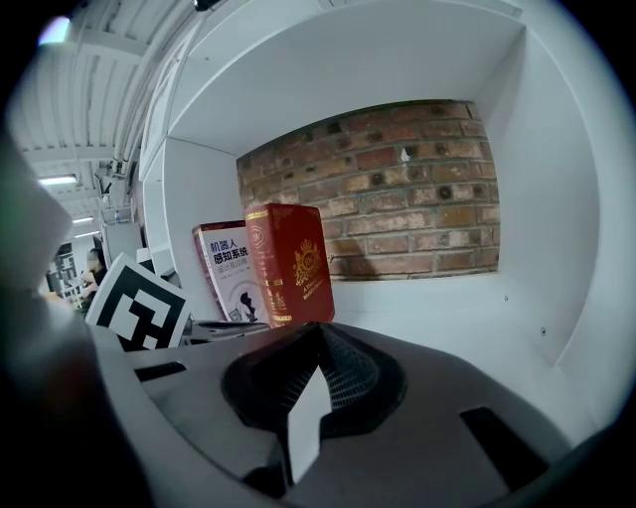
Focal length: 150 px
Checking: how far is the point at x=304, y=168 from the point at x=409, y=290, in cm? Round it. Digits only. 45
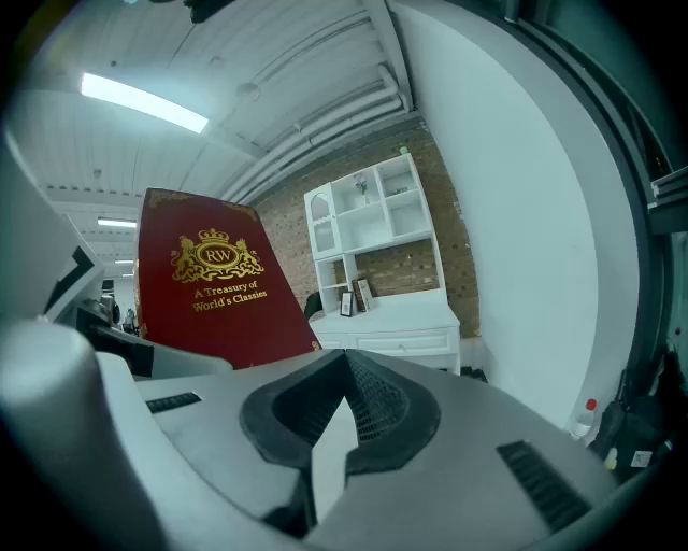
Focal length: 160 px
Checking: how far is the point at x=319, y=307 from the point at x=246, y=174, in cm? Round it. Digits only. 197
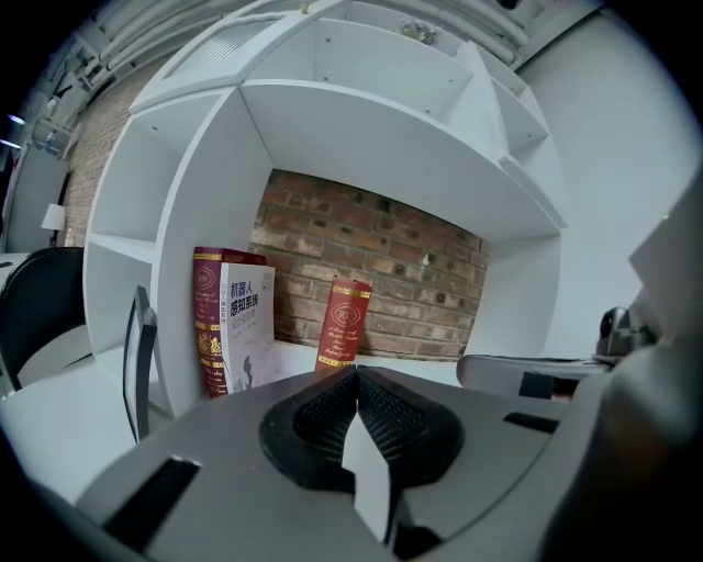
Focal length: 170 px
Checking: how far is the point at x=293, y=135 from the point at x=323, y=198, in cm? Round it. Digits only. 21
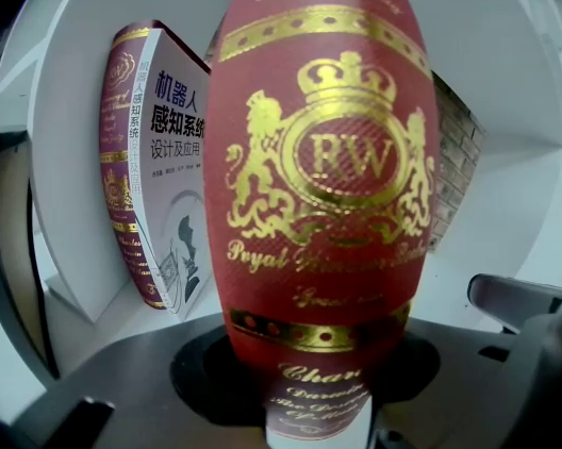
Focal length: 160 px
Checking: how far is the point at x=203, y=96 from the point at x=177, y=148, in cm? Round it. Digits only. 7
